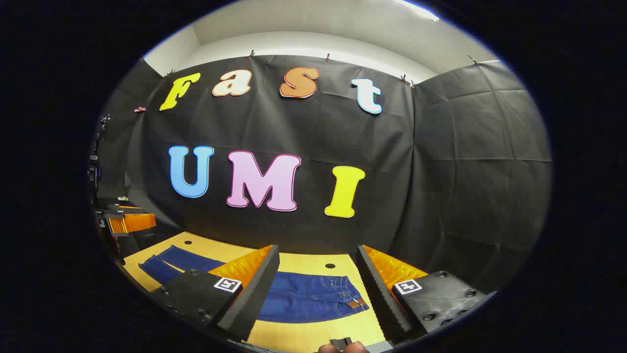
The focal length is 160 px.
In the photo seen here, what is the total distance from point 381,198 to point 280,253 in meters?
0.66

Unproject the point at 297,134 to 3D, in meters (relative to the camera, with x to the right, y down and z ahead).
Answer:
(-0.081, -0.243, 0.695)

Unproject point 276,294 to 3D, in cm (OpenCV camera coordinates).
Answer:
(-14.5, 48.7, 42.8)

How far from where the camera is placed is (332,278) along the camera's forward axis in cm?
57.6

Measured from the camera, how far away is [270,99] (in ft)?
2.12

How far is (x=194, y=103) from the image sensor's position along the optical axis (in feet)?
1.86

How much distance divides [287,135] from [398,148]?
23.53 inches

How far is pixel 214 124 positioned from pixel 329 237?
89.3 cm

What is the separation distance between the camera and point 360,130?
725 mm

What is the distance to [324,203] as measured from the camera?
0.75 meters

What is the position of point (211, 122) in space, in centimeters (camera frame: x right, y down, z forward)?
(-52.2, -33.0, 61.7)

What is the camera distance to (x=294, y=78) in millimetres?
652

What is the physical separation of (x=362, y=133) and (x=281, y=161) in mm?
425

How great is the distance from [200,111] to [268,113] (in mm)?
398

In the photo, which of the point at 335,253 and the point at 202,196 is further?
the point at 335,253

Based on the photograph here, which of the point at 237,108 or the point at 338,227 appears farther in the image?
the point at 338,227

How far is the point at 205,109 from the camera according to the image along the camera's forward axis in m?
0.59

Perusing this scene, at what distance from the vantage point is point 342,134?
71.5cm

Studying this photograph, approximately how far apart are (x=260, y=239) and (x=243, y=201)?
256 millimetres

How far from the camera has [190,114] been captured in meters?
0.57
